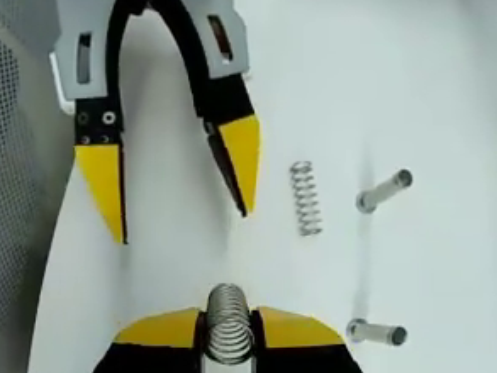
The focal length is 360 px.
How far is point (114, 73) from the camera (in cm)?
16.6
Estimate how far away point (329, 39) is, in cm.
30.6
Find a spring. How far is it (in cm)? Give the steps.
Location: (301, 173)
Edges: (299, 161), (311, 235)
Span in the image = sqrt((311 - 299)^2 + (235 - 161)^2) = 75 px
Physical span: about 5.3 cm
Depth = focal length * physical span / span in the image = 360 * 5.3 / 75 = 25.4 cm
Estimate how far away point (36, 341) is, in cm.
19.9
